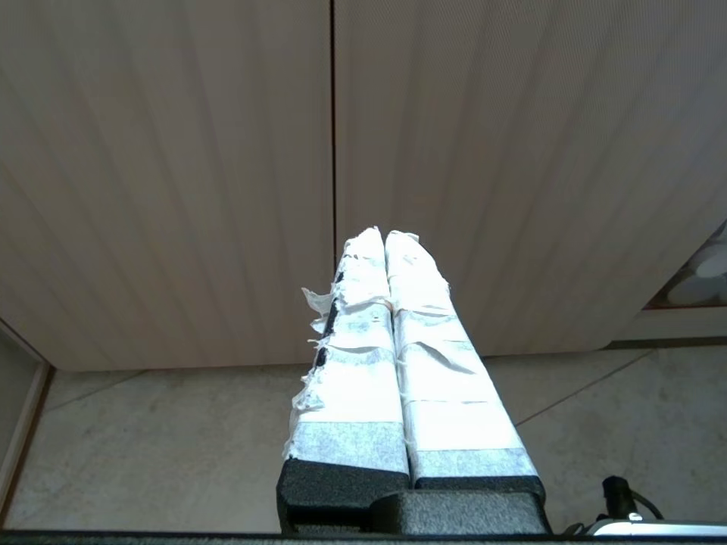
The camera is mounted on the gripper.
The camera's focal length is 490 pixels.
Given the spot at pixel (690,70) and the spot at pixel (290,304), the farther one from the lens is the spot at pixel (290,304).
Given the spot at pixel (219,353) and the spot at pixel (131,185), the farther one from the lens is the spot at pixel (219,353).
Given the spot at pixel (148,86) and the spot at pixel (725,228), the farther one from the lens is the spot at pixel (725,228).
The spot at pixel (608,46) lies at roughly 35.3cm from the camera.
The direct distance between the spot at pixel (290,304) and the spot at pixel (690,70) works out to 44.1cm.
